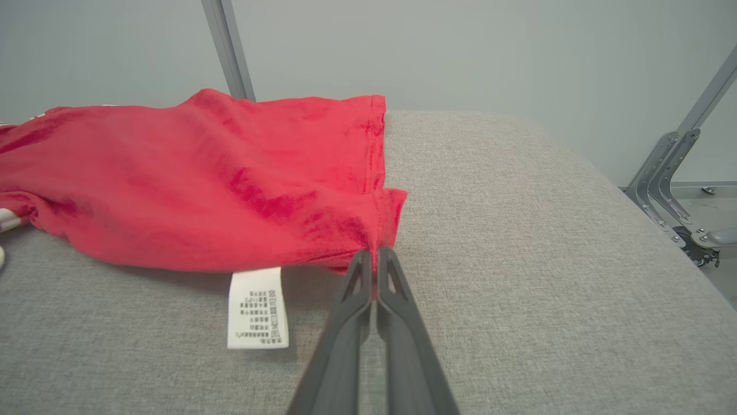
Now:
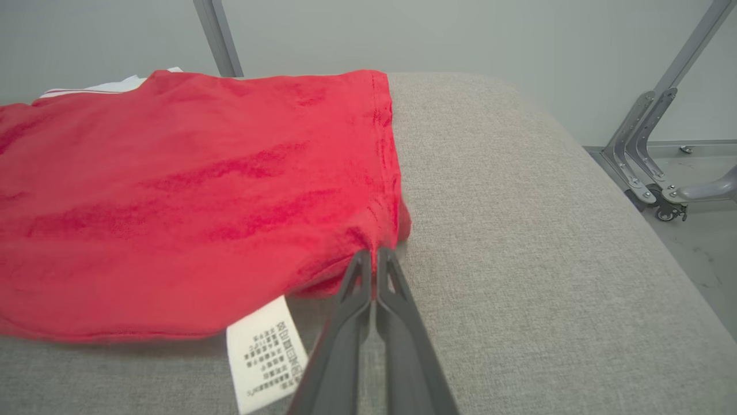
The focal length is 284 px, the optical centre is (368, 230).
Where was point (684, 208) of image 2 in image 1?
[716, 254]
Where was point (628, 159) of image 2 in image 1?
[651, 201]
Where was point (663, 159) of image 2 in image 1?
[686, 200]
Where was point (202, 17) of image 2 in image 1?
[221, 54]
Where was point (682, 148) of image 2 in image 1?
[704, 189]
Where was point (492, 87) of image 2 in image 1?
[519, 126]
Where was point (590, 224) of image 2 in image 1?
[659, 290]
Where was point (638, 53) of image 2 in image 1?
[660, 94]
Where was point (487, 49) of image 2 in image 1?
[505, 89]
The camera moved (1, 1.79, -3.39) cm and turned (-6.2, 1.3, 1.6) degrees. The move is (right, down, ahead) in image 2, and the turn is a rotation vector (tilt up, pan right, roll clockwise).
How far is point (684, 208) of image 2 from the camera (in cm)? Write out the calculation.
Same point in image 1: (716, 254)
Lens distortion: too large to triangulate
Depth by eye: about 64.7 cm
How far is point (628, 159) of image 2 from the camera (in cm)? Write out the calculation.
Same point in image 1: (651, 201)
Lens distortion: too large to triangulate
Depth by eye: about 74.3 cm
